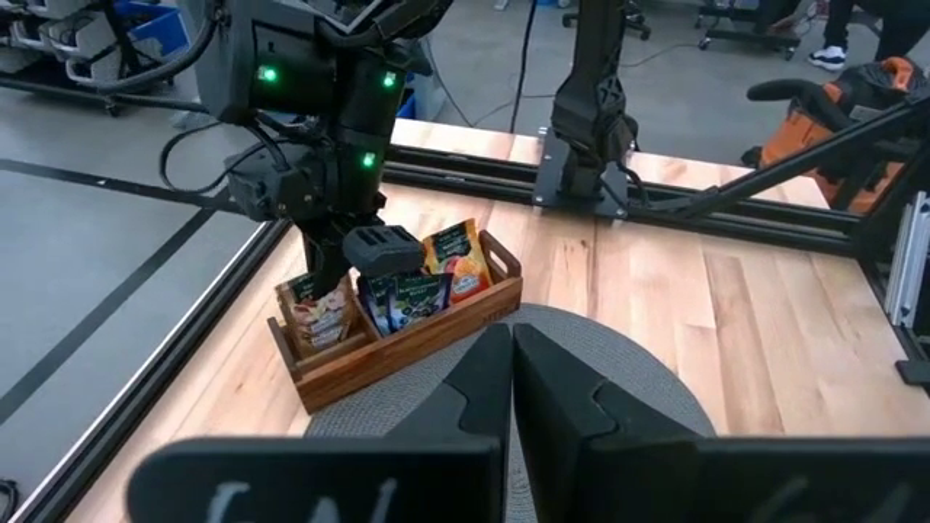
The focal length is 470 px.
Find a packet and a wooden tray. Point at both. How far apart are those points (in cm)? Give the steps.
Packet: at (417, 295), depth ≈ 43.6 cm
Wooden tray: at (369, 356), depth ≈ 42.6 cm
Offset in the image plane ≈ 6.9 cm
Depth offset = 43.6 - 42.6 = 1.0 cm
Distance = √(offset in the image plane² + depth offset²) = √(6.9² + 1.0²) = 7.0 cm
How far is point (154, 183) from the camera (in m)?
2.087
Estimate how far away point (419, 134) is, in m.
0.774
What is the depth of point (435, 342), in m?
0.472
